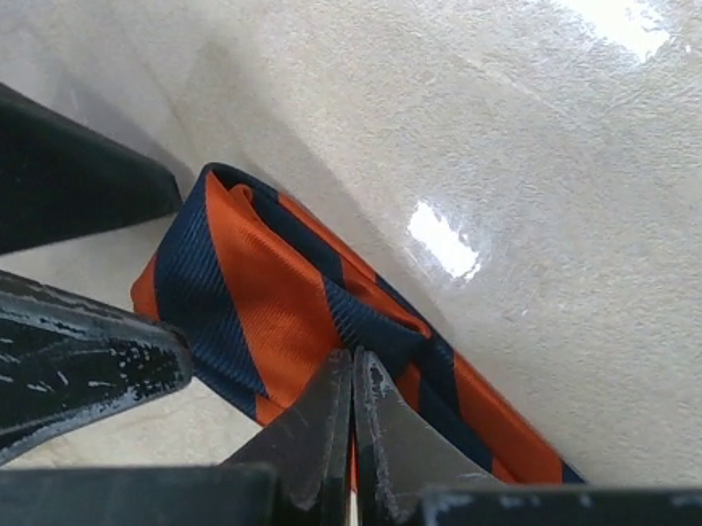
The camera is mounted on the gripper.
Need depth of the spot at pixel (419,135) from the camera. Roughly is fine.
It's roughly 15 cm from the lens.
What's the range from the camera to the spot at pixel (53,12)? Roughly is fine.
It's roughly 21 cm from the lens.
How do the spot at pixel (168,37) and the spot at pixel (561,250) compare, which is closer to the camera?
The spot at pixel (561,250) is closest.
Say the depth of the spot at pixel (203,95). Roughly is fine.
18 cm from the camera.
